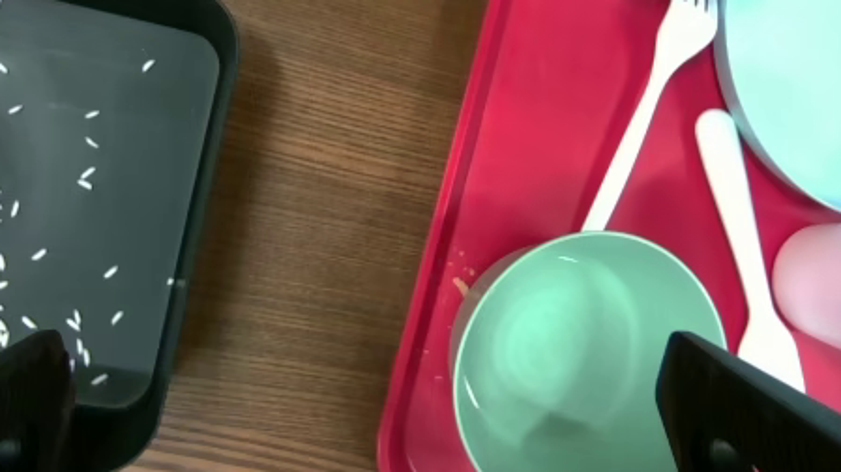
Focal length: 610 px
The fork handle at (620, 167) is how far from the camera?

29.2cm

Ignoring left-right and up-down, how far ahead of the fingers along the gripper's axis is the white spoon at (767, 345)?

15.6cm

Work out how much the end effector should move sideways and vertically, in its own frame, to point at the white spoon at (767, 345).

Right: 19.9cm; down: 14.8cm

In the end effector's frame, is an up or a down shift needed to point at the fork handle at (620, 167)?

Down

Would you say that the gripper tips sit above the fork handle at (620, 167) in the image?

No

